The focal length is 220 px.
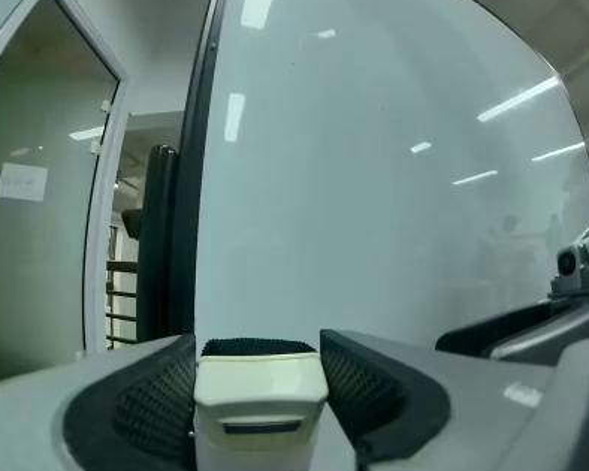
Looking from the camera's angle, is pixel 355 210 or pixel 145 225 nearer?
pixel 145 225

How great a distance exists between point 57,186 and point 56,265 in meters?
0.47

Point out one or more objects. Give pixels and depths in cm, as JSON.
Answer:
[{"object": "eraser", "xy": [251, 423], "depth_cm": 6.0}]

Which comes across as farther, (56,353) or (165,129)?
(165,129)

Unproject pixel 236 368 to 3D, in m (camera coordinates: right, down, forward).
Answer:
(-0.018, 0.045, 0.068)

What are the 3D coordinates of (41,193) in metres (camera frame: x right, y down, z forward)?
(-1.351, -0.225, 0.742)

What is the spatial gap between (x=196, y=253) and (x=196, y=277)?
17 mm

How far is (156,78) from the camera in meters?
1.31

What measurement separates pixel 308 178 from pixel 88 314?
5.326ft

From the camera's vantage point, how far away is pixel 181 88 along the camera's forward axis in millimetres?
1347

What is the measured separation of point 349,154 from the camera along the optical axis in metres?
0.19

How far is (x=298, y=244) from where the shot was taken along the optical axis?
0.560ft

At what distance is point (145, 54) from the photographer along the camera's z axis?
1221 mm

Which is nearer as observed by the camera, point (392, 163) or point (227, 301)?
point (227, 301)

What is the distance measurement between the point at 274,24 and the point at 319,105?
11.3 cm

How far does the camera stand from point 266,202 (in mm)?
167

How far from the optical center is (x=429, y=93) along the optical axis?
0.22 metres

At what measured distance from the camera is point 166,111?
4.367 ft
